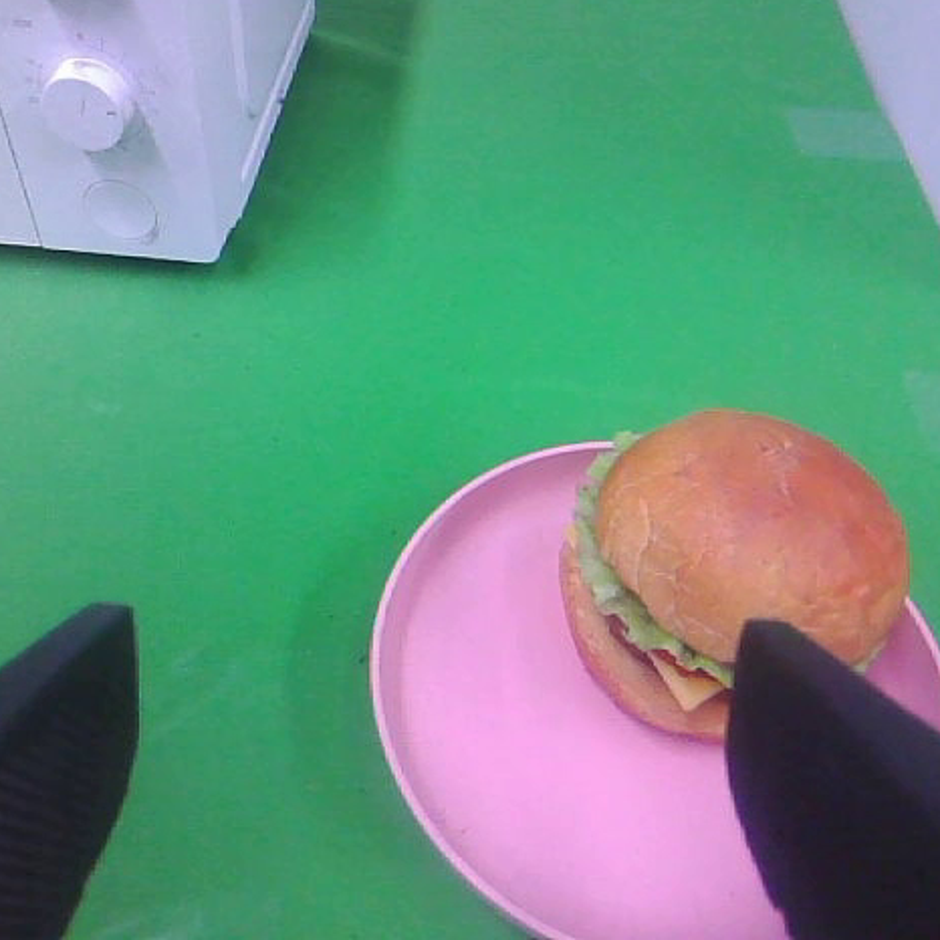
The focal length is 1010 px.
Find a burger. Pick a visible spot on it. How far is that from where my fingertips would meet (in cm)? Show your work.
Where the fingertips would meet: at (449, 681), depth ≈ 12.0 cm
Burger: at (733, 557), depth ≈ 31.1 cm
Ahead = object depth − fingertip depth = 31.1 − 12.0 = 19.1 cm
Right of the fingertips ≈ 8.8 cm
Down from the fingertips ≈ 1.1 cm
Distance = √(ahead² + right² + down²) = √(19.1² + 8.8² + 1.1²) = 21.1 cm
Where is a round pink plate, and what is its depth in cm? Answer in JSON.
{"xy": [487, 747], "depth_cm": 36.6}
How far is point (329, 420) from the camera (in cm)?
47.0
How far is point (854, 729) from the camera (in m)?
0.10
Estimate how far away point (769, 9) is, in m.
0.75
